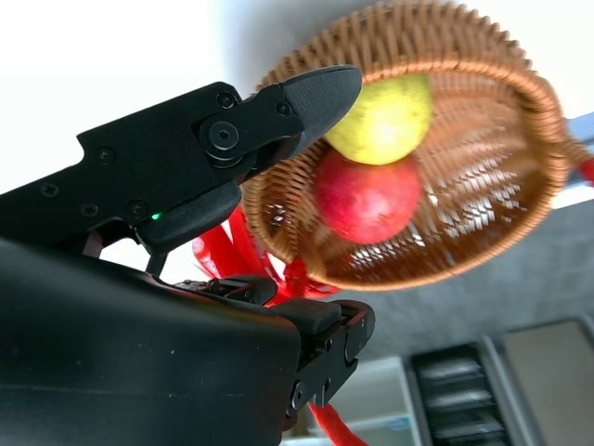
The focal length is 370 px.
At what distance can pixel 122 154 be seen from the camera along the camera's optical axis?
0.236ft

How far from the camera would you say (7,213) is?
2.42 inches

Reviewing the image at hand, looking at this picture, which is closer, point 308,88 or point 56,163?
point 308,88

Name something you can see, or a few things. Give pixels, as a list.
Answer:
- apple (367,197)
- yellow-green fruit (390,115)

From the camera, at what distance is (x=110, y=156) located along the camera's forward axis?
0.071 metres

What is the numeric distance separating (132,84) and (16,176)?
14.1 cm

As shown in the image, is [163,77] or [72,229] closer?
[72,229]

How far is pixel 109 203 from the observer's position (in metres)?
0.070

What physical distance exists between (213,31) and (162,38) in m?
0.031

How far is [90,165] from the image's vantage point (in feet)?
0.226

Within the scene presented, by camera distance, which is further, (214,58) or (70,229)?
(214,58)

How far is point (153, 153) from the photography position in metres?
0.075

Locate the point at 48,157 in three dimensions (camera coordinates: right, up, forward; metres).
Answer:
(-0.194, 0.053, 0.281)

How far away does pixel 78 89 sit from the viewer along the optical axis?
238 millimetres

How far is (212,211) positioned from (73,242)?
1.09 inches

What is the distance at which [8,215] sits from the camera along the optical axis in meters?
0.062

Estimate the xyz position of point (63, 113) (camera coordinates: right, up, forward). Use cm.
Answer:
(-16.4, 7.8, 25.1)

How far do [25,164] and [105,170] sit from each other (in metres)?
0.281
